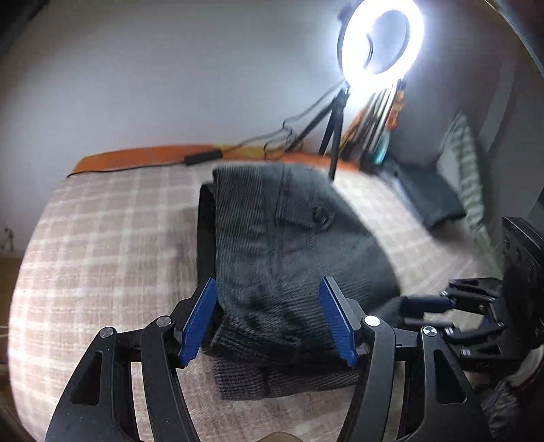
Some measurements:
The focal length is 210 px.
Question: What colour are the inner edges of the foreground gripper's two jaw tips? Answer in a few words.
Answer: Blue

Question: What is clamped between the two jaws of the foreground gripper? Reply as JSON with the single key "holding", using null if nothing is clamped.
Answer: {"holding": null}

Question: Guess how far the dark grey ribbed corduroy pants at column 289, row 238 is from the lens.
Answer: Depth: 19.6 centimeters.

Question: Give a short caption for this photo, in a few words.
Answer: Robot gripper over a folded dark grey garment

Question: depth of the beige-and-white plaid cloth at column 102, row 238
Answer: Depth: 19.3 centimeters.

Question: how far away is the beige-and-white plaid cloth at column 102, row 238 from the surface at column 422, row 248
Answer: I get 54.6 centimeters.

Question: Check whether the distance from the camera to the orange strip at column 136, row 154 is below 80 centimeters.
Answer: yes

